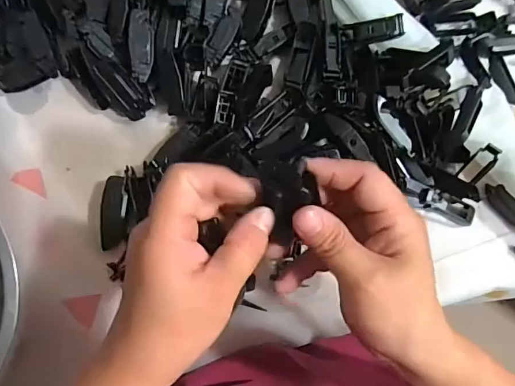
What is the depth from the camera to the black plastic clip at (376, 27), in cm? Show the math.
Edges: (341, 37), (403, 25)
Real span parallel to the image plane ≈ 5.0 cm
Apparent span = √((403 - 341)² + (37 - 25)²) = 63 px
Focal length ≈ 430 px
Distance from the camera = focal length · real span / apparent span = 430 · 5.0 / 63 = 34.1 cm
